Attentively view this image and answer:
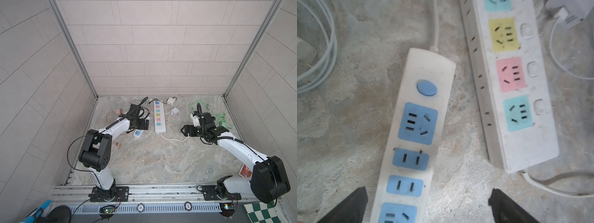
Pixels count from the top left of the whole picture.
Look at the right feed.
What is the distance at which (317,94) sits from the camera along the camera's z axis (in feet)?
0.41

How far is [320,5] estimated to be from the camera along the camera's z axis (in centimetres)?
13.2

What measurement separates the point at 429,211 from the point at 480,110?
0.13 m

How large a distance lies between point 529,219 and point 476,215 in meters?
0.13

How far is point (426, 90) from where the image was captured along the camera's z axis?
5.31 inches

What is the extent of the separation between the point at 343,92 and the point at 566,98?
0.31 meters

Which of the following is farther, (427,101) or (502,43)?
(502,43)

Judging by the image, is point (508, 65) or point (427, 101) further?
point (508, 65)

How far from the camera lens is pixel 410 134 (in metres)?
0.13

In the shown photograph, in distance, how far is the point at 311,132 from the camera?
0.400 feet

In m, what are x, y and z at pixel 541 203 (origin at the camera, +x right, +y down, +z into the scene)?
(0.140, 0.126, 0.210)

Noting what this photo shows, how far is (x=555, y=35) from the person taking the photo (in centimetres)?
23.1

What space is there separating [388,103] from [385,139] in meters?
0.04

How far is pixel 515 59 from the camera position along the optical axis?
170 millimetres

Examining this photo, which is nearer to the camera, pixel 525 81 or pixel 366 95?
pixel 366 95

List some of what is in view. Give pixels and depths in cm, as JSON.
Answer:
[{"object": "long strip", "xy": [511, 148], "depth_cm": 16.2}, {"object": "small white power strip", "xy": [420, 76], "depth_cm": 13.4}]

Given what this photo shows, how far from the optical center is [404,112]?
0.13 meters

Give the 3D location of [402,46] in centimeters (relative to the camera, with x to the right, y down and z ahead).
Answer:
(-5.3, -7.2, 15.7)
